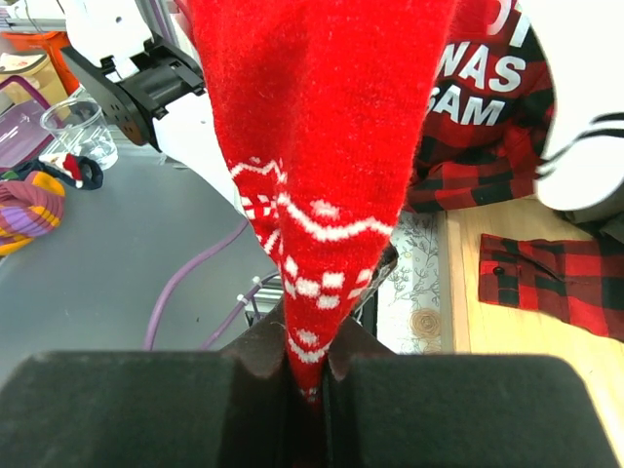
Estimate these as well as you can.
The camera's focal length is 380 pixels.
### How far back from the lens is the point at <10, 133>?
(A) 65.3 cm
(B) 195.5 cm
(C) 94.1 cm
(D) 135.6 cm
B

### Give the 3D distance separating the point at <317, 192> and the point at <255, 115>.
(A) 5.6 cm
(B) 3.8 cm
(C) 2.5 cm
B

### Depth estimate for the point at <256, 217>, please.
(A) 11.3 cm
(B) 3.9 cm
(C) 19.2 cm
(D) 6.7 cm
A

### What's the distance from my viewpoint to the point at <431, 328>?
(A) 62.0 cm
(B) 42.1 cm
B

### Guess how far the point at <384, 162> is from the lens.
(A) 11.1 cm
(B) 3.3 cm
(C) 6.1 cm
C

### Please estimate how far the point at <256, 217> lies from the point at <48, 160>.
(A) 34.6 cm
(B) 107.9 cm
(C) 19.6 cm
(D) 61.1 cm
D

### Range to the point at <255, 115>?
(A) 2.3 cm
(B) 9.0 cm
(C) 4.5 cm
B

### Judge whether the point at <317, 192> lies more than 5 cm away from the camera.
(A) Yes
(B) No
A

